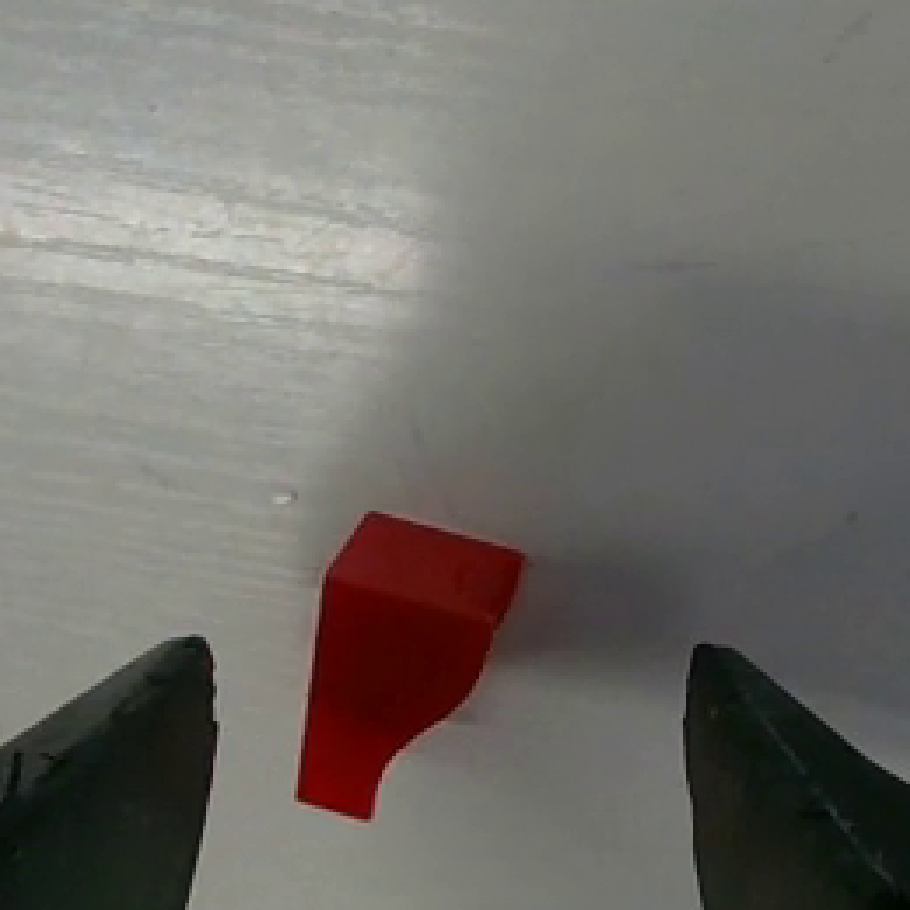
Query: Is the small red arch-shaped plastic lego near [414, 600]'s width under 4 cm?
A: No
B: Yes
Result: B: Yes
